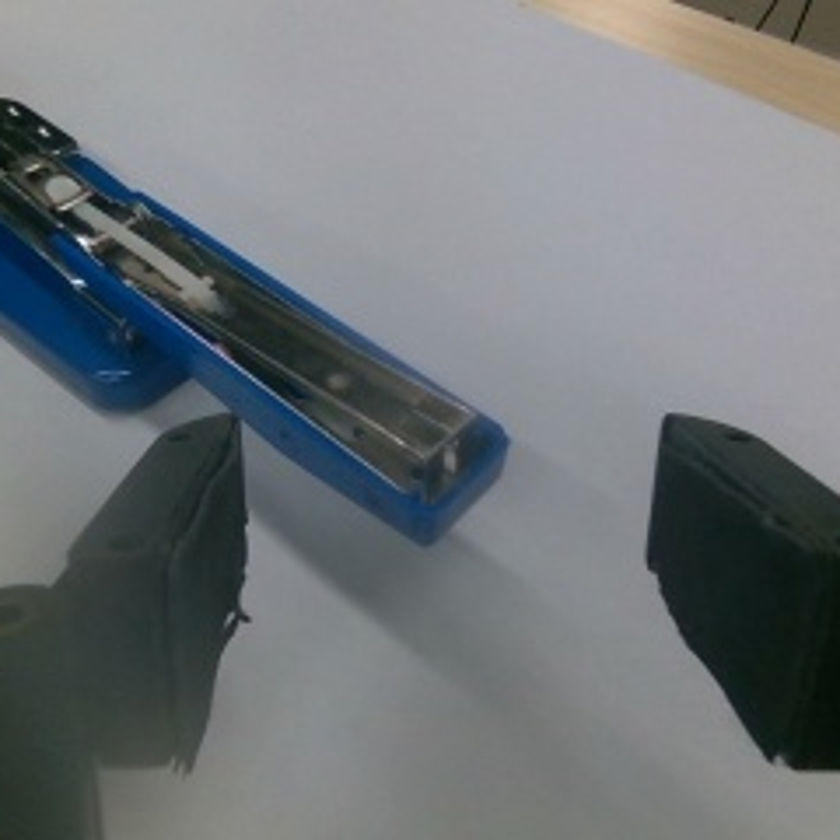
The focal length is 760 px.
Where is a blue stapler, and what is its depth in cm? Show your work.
Position in the image: (120, 295)
Edges: (91, 400), (203, 235)
Apparent span = √((203 - 91)² + (400 - 235)²) = 199 px
Real span ≈ 4.7 cm
Distance = focal length × real span / apparent span = 760 × 4.7 / 199 = 17.9 cm
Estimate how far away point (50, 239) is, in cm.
18.2
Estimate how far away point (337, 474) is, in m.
0.139
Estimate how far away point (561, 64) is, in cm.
29.2
